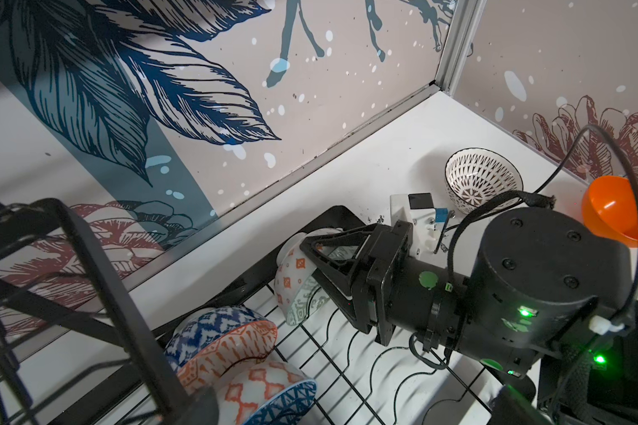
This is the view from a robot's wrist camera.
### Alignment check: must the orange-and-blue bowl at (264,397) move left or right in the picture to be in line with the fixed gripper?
right

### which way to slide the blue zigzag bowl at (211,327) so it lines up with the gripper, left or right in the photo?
right

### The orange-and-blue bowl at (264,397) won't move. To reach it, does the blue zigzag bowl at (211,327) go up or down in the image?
down

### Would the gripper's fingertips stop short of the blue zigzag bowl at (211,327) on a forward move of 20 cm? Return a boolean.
False

